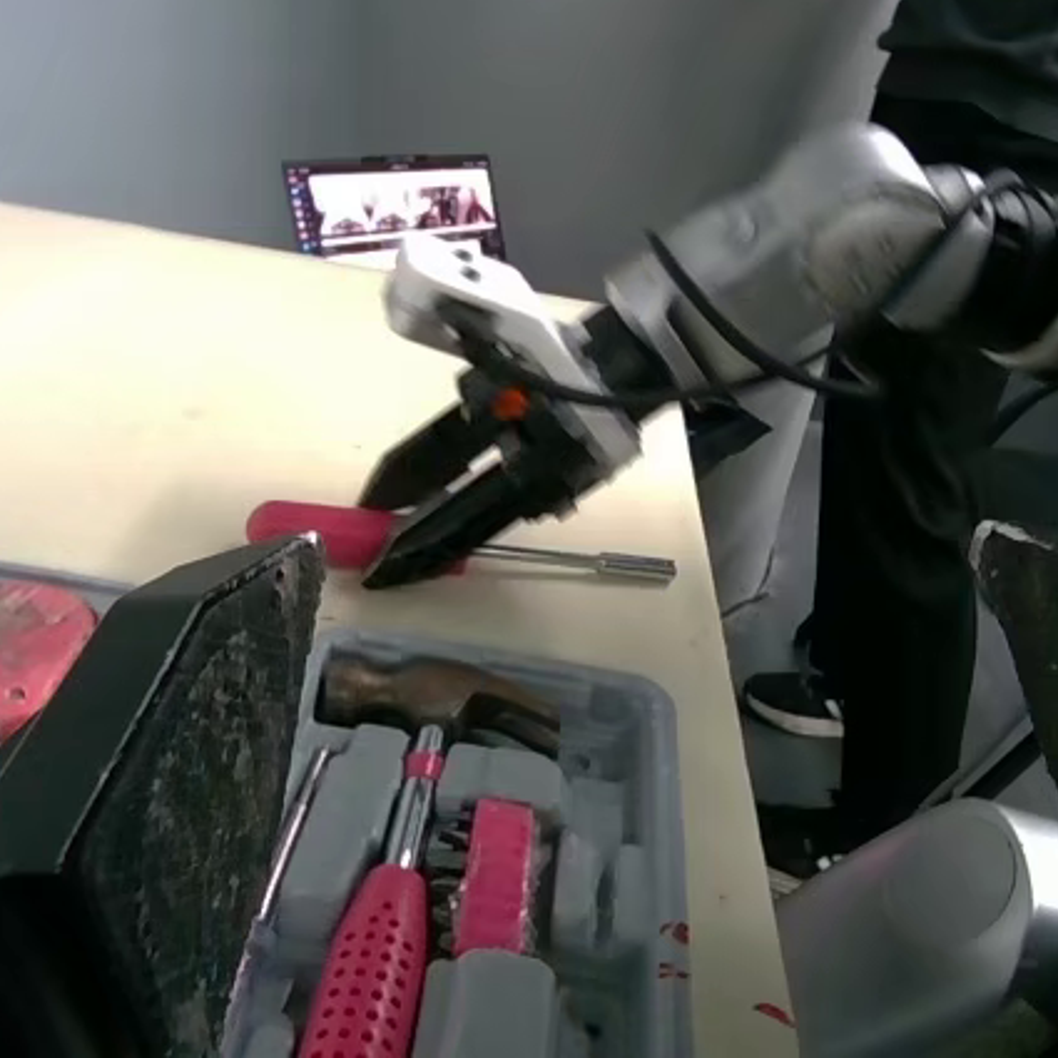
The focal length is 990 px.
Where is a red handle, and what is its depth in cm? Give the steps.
Location: (369, 994)
Edge pixels: (330, 958), (421, 976)
Apparent span = sqrt((421 - 330)**2 + (976 - 958)**2) = 93 px
Physical span ~ 1.9 cm
Distance = focal length * physical span / apparent span = 990 * 1.9 / 93 = 20.2 cm
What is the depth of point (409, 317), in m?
0.32
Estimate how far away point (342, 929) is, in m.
0.21
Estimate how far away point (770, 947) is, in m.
0.25
